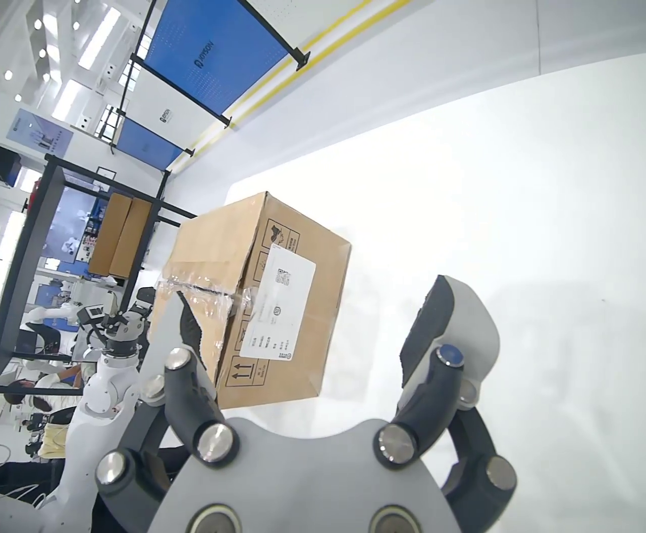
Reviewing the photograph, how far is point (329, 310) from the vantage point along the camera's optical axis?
36.2 centimetres

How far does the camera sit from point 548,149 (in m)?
0.235

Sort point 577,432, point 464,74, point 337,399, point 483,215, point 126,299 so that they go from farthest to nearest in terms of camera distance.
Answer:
point 464,74, point 126,299, point 337,399, point 483,215, point 577,432

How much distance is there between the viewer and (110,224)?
81.1cm

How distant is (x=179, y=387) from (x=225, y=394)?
23.7 centimetres

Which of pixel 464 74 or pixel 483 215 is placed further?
pixel 464 74

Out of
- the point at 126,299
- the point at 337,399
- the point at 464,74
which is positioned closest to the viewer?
the point at 337,399

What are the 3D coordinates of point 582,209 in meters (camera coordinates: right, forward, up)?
(0.235, 0.205, 0.048)

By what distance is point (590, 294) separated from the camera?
18.9 cm

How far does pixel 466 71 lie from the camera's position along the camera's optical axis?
40.32 inches

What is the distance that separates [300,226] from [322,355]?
0.186 metres

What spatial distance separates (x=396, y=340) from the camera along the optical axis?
298 millimetres

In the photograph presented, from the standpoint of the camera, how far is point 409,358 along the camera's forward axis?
88 millimetres

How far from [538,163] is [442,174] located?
3.91 inches

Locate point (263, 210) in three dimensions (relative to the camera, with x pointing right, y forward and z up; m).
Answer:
(-0.067, 0.288, 0.060)

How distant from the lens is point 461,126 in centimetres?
30.8

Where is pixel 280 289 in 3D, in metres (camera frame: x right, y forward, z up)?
(-0.049, 0.309, -0.035)

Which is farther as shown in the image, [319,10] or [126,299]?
[319,10]

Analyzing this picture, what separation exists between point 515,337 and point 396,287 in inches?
5.14

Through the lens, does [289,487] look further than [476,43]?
No

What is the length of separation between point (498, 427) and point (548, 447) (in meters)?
0.038

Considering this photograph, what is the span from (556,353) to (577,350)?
0.049 ft

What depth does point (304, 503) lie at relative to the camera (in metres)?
0.054
